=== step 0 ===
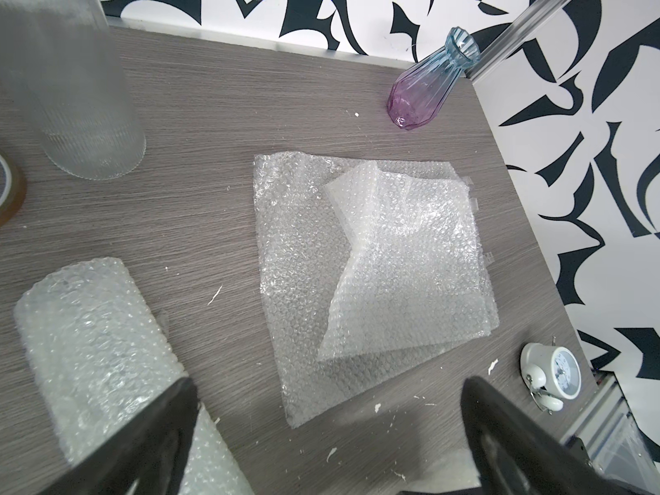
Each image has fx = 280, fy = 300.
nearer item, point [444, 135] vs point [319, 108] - point [319, 108]
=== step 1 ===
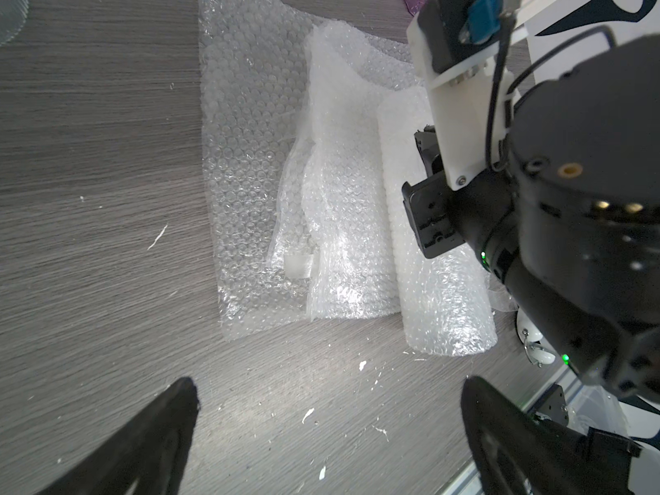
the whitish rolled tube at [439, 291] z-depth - 27.7 centimetres
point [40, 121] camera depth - 19.3 centimetres
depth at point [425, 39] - 13.9 centimetres
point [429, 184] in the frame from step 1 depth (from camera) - 17.3 centimetres
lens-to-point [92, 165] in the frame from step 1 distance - 20.7 centimetres
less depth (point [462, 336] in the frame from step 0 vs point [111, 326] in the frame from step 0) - point [111, 326] in the frame from step 0
